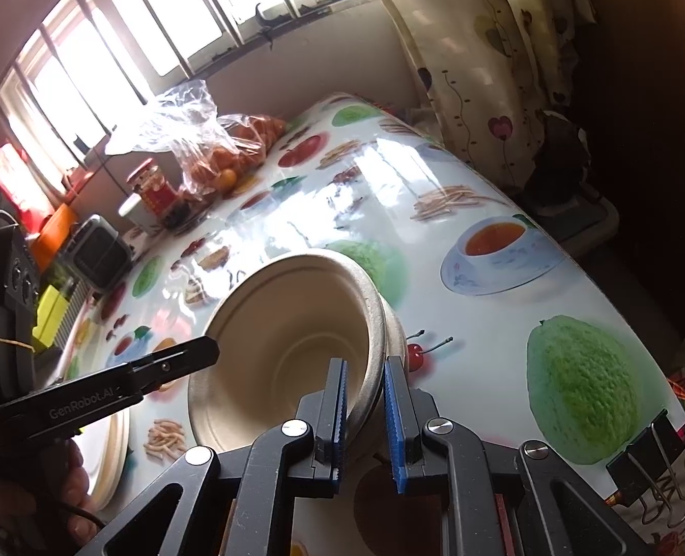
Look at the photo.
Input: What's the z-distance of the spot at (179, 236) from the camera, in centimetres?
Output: 48.7 cm.
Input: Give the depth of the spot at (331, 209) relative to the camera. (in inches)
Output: 13.0 in.
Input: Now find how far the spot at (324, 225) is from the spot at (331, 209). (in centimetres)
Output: 2.5 cm.
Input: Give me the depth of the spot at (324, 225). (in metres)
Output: 0.316 m.
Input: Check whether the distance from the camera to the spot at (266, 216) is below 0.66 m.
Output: Yes.
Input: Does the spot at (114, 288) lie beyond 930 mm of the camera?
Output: No.
